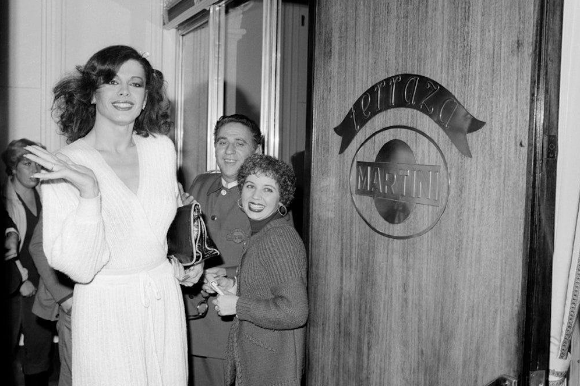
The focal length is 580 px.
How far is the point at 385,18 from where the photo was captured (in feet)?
6.59

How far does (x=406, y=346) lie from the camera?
1.90 m

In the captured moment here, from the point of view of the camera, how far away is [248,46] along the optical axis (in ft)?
12.7

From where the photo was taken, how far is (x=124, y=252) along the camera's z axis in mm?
1870

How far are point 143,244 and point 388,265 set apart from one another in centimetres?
83

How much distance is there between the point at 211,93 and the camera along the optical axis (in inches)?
162

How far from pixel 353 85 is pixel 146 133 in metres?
0.78

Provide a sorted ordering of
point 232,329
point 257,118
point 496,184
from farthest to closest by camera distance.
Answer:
point 257,118, point 232,329, point 496,184

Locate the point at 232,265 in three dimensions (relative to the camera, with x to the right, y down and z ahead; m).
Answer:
(-0.26, 0.33, 2.63)

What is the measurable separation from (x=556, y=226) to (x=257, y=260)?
106cm

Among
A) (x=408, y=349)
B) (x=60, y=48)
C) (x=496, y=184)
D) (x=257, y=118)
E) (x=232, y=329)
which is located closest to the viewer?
(x=496, y=184)

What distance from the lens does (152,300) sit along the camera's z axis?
6.23 ft

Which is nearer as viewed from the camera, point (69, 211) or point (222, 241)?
point (69, 211)

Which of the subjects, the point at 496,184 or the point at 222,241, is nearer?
the point at 496,184

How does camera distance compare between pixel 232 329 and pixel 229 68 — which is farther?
pixel 229 68

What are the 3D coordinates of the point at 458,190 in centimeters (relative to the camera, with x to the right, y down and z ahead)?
(49, -1, 171)

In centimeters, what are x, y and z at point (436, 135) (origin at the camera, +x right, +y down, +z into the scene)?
(45, -18, 178)

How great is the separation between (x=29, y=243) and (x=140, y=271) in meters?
1.91

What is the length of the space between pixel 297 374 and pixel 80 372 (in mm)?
816

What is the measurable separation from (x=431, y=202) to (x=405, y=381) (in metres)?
0.60

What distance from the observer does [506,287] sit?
5.14ft

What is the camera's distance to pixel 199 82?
446cm

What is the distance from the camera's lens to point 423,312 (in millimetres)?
1836
